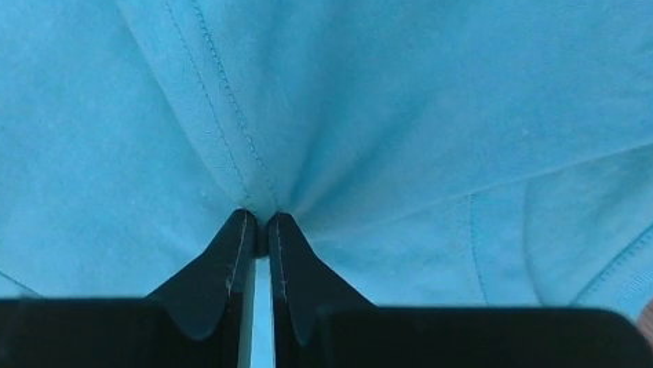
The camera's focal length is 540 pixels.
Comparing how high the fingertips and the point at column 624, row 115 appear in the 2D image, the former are lower.
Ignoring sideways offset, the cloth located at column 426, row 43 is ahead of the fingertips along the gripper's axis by 3.7 cm.
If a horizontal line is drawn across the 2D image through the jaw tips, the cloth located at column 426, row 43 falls above it.
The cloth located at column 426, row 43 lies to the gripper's right.
